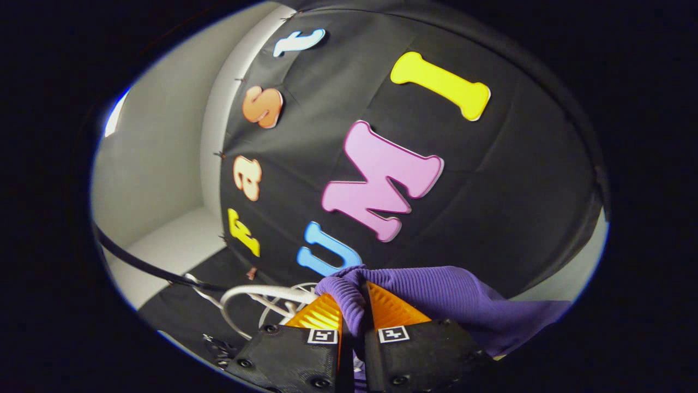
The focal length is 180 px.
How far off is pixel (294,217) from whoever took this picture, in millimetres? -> Around 690 millimetres.
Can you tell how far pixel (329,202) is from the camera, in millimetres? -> Around 589 millimetres.
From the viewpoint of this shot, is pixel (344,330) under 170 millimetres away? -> Yes.
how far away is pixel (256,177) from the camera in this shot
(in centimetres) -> Around 71.4 centimetres.
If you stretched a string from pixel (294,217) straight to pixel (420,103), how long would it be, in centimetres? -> Around 64.1 centimetres.
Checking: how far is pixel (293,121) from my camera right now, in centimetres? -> Around 54.8 centimetres.
